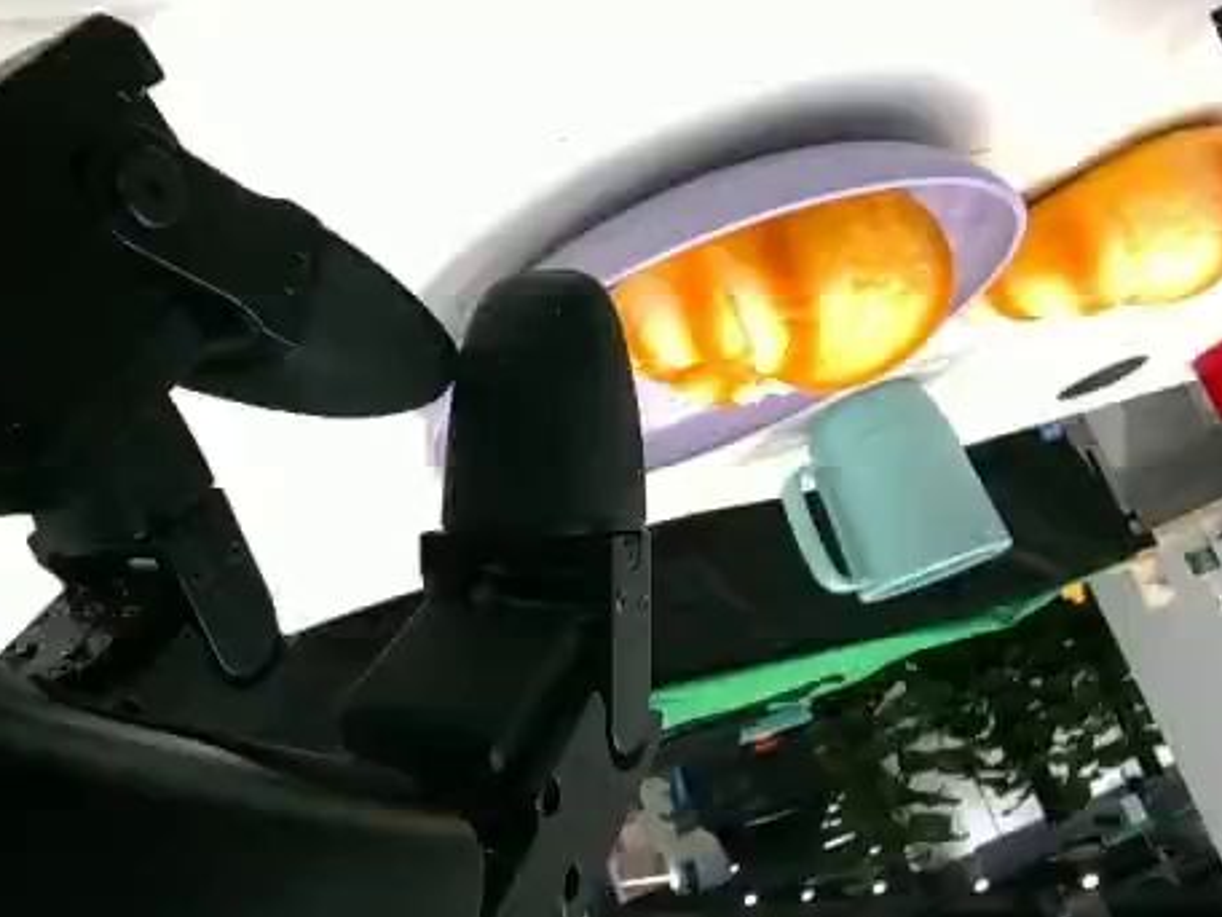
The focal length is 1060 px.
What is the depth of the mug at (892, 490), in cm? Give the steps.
Physical size ≈ 9.1 cm
Opposite edges: (797, 538), (965, 454)
Size in pixels = √((965 − 797)² + (538 − 454)²) = 188 px
Depth = focal length × physical size / size in pixels = 1060 × 9.1 / 188 = 51.3 cm
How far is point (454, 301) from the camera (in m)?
0.292
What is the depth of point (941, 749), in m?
3.792
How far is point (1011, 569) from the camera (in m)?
1.087
